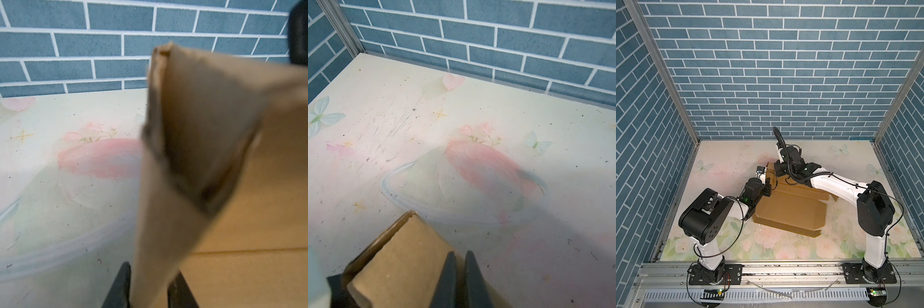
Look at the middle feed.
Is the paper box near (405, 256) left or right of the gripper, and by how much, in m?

From here, 0.030 m left.

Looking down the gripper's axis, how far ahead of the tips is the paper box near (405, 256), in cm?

About 0.6 cm, forward only.

